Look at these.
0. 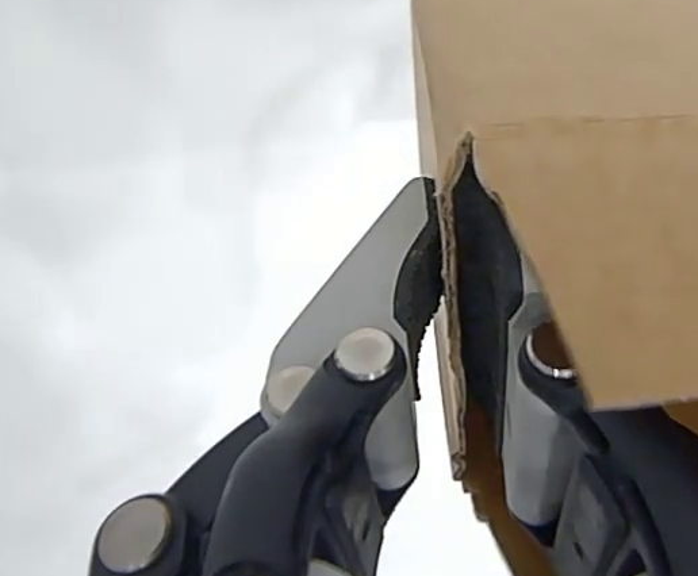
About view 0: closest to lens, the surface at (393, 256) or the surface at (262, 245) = surface at (393, 256)
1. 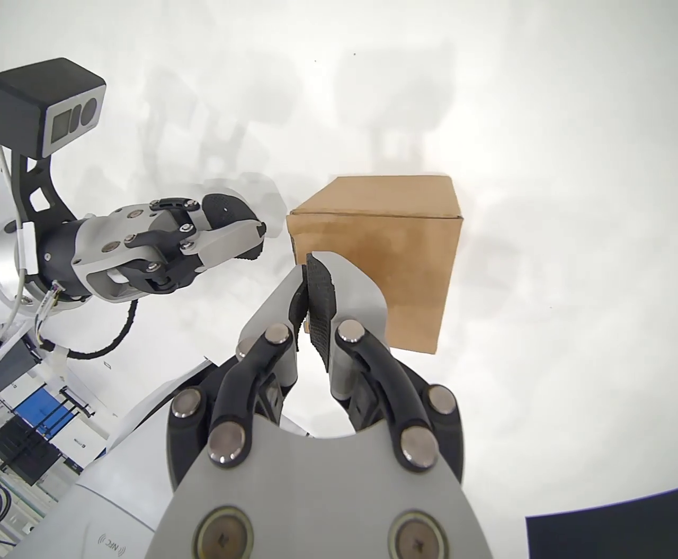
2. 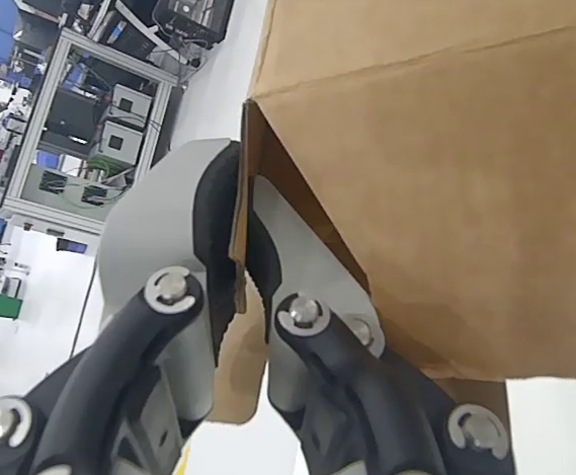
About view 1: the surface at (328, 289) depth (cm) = 10.1
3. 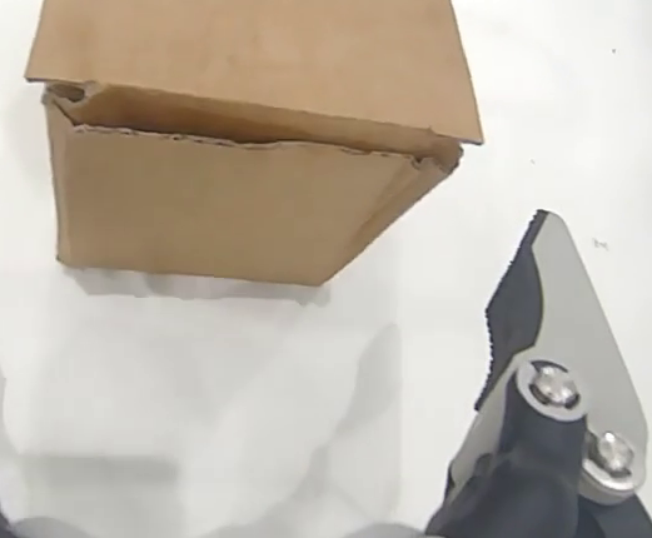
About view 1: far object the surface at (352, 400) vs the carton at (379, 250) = carton at (379, 250)
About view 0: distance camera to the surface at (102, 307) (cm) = 30.8
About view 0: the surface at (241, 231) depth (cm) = 28.8
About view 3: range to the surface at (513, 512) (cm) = 7.6
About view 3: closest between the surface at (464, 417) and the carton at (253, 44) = carton at (253, 44)
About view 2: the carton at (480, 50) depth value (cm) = 8.7
